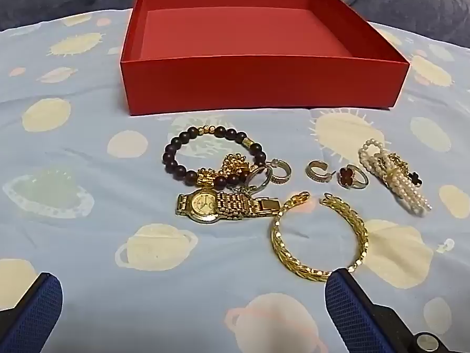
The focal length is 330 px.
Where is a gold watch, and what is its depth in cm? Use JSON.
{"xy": [206, 204], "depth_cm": 19.3}
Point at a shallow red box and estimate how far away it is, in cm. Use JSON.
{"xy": [206, 40], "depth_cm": 33.4}
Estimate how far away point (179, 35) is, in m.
0.344
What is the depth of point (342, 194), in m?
0.201
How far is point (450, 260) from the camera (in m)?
0.163
